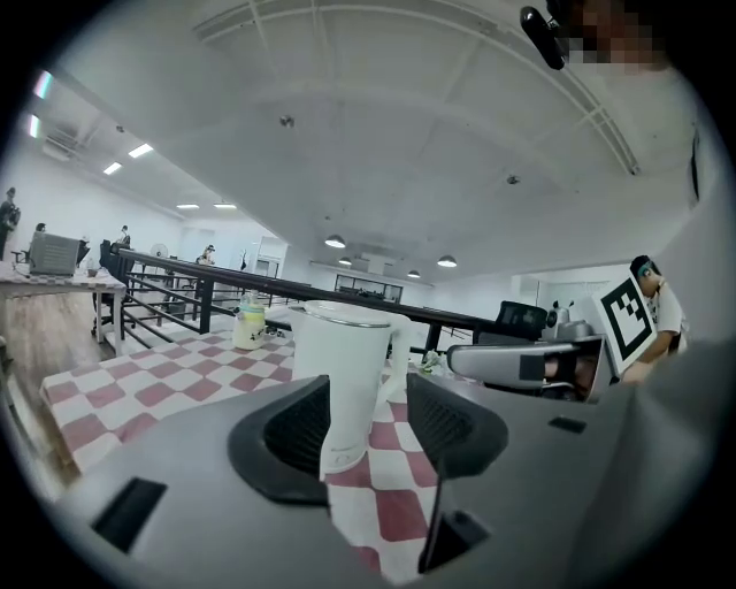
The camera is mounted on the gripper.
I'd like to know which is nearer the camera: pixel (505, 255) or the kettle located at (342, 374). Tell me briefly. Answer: It looks like the kettle located at (342, 374) is nearer.
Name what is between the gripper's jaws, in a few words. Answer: a white kettle or pitcher
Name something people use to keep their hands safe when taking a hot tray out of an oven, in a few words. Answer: oven mitts
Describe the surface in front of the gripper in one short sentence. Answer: It is a table covered with a red and white checkered cloth.
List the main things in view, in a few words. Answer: white pitcher, checkered tablecloth, yellowish container, black railing, ceiling lamps, people, black-and-white tag
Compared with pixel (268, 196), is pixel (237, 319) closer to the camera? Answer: Yes
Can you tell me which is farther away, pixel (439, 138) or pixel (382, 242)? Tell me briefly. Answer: Pixel (382, 242), it's more distant.
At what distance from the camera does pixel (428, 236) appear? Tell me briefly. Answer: I'd estimate 15.8 feet.
